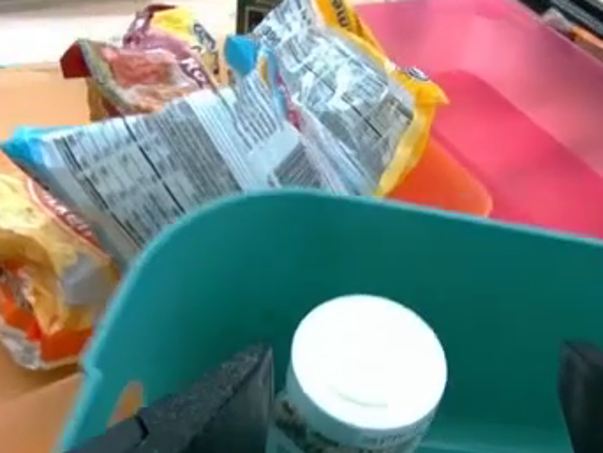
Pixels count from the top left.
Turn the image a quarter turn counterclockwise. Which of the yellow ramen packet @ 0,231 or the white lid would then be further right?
the white lid
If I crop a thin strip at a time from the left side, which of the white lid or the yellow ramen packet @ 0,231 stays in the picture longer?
the white lid
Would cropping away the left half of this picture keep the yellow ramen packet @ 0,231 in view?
no
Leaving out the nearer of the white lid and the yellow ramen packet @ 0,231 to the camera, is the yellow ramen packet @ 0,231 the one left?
yes
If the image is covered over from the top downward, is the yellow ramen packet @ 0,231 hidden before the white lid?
yes
